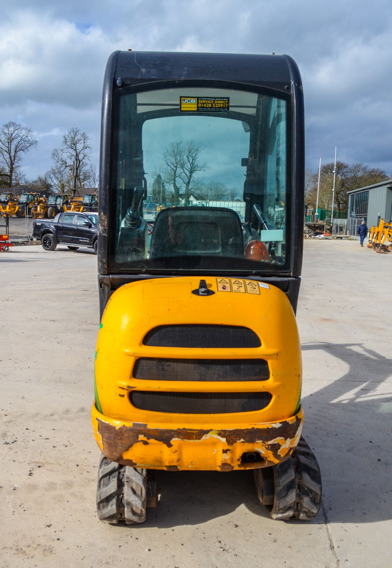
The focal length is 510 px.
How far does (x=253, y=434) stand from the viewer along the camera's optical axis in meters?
2.78

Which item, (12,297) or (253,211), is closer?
(253,211)

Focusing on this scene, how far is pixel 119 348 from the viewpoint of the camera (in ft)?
9.01

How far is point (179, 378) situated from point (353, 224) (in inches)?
2156

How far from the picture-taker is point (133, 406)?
9.14ft

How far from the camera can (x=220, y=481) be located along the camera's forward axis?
3.78 m

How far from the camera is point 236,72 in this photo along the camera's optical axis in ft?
10.9

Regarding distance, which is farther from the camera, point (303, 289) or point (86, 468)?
point (303, 289)

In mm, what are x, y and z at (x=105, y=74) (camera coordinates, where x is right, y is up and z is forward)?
(-583, 1348, 3299)

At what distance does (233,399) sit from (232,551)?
37.6 inches

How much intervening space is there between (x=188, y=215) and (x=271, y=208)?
21.9 inches

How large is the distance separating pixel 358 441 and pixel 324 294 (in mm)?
8058

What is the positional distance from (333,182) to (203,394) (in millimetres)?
70469

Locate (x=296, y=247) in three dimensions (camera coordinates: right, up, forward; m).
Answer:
(0.65, 0.24, 3.30)

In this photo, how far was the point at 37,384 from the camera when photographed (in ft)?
18.7

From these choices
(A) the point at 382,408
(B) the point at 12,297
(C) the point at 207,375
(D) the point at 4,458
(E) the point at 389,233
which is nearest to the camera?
(C) the point at 207,375

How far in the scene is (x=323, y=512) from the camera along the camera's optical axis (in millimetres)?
3396

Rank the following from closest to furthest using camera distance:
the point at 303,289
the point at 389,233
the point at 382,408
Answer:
the point at 382,408 → the point at 303,289 → the point at 389,233

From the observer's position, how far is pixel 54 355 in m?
6.83

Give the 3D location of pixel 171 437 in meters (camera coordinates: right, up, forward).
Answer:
(-0.13, -0.83, 2.75)

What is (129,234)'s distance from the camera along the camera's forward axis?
3.35 m

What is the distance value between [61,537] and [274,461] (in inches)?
54.0
